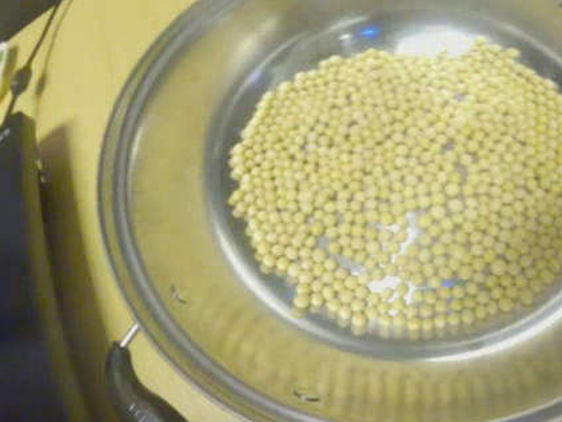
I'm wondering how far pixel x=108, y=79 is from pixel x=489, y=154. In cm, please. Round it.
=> Roughly 32 centimeters
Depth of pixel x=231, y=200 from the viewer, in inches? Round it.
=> Roughly 9 inches
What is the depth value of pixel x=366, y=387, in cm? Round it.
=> Roughly 16 centimeters
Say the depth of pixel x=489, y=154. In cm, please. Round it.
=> Roughly 20 centimeters
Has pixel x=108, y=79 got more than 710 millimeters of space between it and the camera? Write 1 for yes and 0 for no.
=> 0
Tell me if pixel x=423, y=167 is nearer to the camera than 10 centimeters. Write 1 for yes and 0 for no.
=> 0
